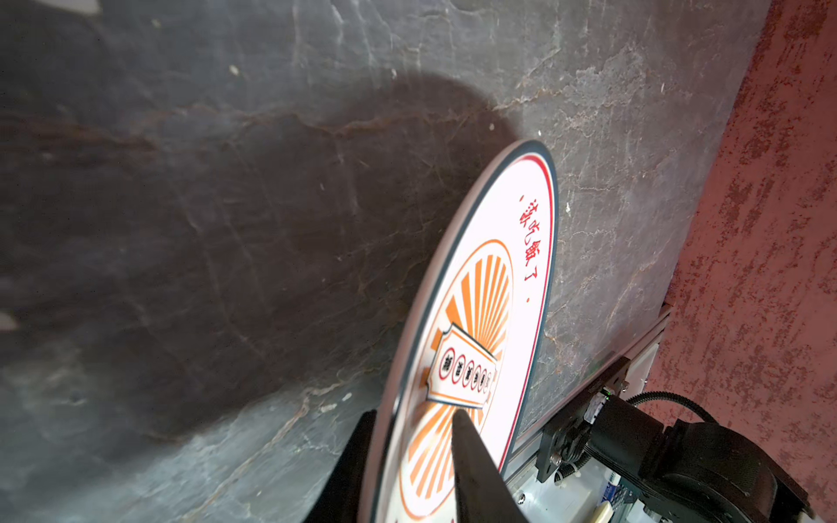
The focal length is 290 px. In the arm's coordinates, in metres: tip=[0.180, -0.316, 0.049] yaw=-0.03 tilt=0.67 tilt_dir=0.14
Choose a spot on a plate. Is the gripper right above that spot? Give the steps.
Plate: pixel (489, 281)
Going straight down, the gripper lands at: (360, 362)
Offset right in the image ≈ 0.064 m
Offset up in the image ≈ 0.021 m
Image right, in the arm's axes = (cos(yaw), sin(yaw)) = (cos(-0.03), sin(-0.03)) = (1.000, -0.030)
Image up, in the arm's axes = (-sin(yaw), cos(yaw)) = (0.030, 1.000)
Move = offset right * image right + offset up * image up = 0.064 * (1.000, -0.030) + 0.021 * (0.030, 1.000) = (0.065, 0.019) m
New position = tip + move = (0.180, -0.316) + (0.065, 0.019) = (0.245, -0.297) m
Distance to move = sqrt(0.065^2 + 0.019^2) = 0.068 m
Lined up (within 0.02 m)? 0.068 >= 0.02, so no
